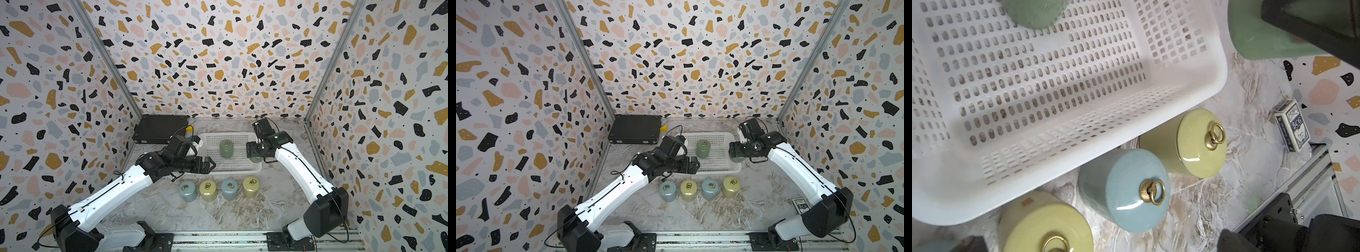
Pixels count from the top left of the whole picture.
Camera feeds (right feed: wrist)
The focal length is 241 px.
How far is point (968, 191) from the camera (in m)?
0.18
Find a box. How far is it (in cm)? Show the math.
Location: (1292, 125)
Edge pixels: (1283, 104), (1301, 148)
Size in the image = sqrt((1301 - 1283)^2 + (148 - 104)^2) = 48 px
True size: about 9.6 cm
Distance from the camera = focal length * true size / size in the image = 241 * 9.6 / 48 = 48.2 cm
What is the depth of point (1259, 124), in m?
0.49
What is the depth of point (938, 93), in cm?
24.9
